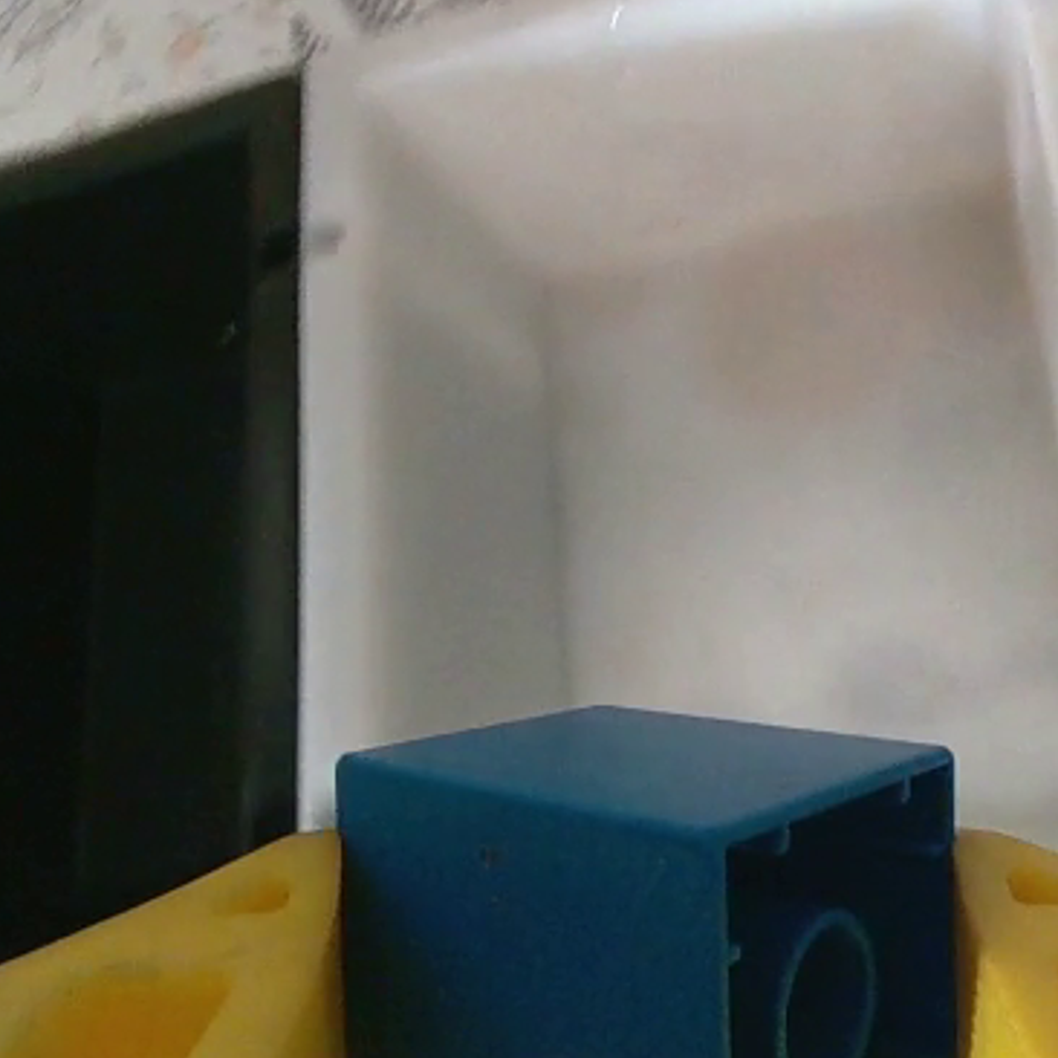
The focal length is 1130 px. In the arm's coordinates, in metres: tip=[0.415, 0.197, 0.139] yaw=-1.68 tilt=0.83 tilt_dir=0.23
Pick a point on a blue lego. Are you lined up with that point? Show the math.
Blue lego: at (648, 938)
Spot straight below the gripper: (647, 903)
Error right in the picture: about 0.008 m
Error up in the picture: about -0.002 m
Picture right, in the arm's axes = (cos(yaw), sin(yaw)) = (cos(-1.68), sin(-1.68)) = (-0.109, -0.994)
Picture up, in the arm's axes = (-sin(yaw), cos(yaw)) = (0.994, -0.109)
Move = error right * picture right + error up * picture up = 0.008 * (-0.109, -0.994) + (-0.002) * (0.994, -0.109) = (-0.003, -0.008) m
New position = tip + move = (0.415, 0.197) + (-0.003, -0.008) = (0.412, 0.189) m
Distance to move = sqrt((-0.003)^2 + (-0.008)^2) = 0.009 m
Lined up (within 0.02 m)? 0.009 < 0.02, so yes
